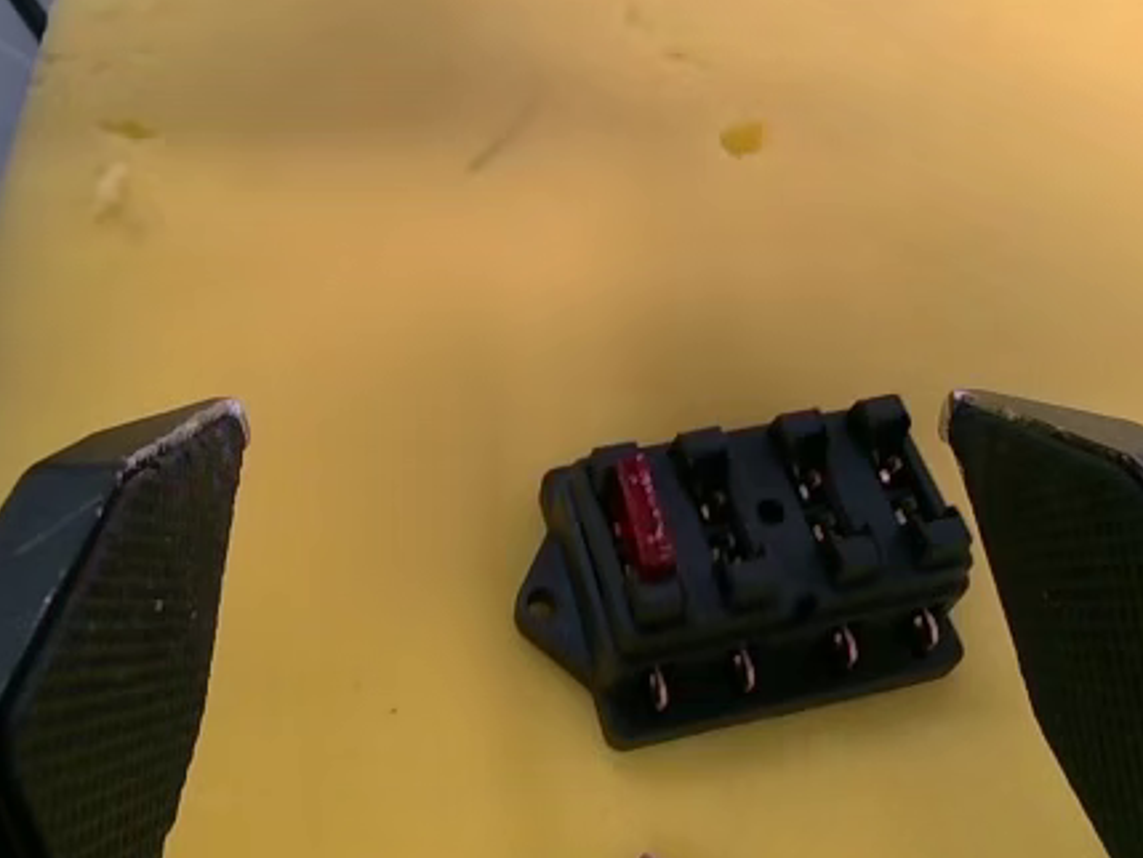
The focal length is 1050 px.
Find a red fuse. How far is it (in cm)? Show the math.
Location: (640, 526)
Edges: (620, 461), (656, 578)
Size in pixels = √((656 − 620)² + (578 − 461)²) = 122 px
Real size ≈ 2.0 cm
Depth = focal length × real size / size in pixels = 1050 × 2.0 / 122 = 17.2 cm
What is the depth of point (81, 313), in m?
0.220
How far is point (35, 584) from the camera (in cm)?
6.5
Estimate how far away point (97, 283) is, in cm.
22.5
